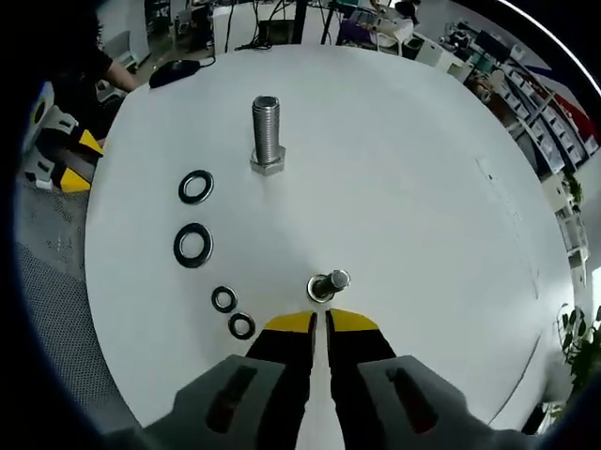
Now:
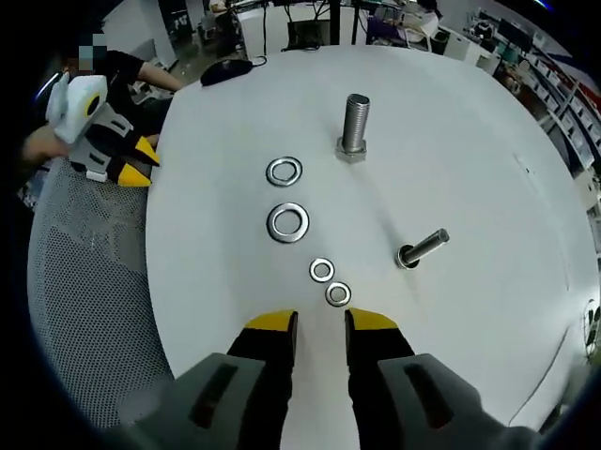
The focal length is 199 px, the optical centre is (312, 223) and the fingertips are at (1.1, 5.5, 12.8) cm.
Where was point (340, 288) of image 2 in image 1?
[242, 319]
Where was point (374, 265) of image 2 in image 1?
[283, 290]
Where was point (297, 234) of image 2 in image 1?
[200, 258]
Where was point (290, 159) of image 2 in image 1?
[204, 173]
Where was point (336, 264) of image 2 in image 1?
[238, 292]
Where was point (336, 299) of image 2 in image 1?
[239, 330]
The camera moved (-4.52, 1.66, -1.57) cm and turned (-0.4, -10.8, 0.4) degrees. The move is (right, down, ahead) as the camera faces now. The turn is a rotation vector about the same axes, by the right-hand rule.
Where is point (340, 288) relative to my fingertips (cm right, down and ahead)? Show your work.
In image 1: (242, 319)
Lens distortion: too large to triangulate
Depth: about 14.3 cm
Right of the camera: about 2.1 cm
Down from the camera: about 4.9 cm
Offset = (right, down, depth) - fingertips = (2.1, 4.9, 14.3) - (1.1, 5.5, 12.8) = (1.0, -0.6, 1.5) cm
Between the fingers? no
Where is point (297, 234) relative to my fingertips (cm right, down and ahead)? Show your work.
In image 1: (200, 258)
Lens distortion: too large to triangulate
Depth: about 16.0 cm
Right of the camera = (x - centre x) * depth / focal length = (297 - 312) * 16.0 / 199 = -1.2 cm
Down from the camera = (y - centre y) * depth / focal length = (234 - 223) * 16.0 / 199 = 0.9 cm
Offset = (right, down, depth) - fingertips = (-1.2, 0.9, 16.0) - (1.1, 5.5, 12.8) = (-2.3, -4.6, 3.2) cm
Between the fingers? no
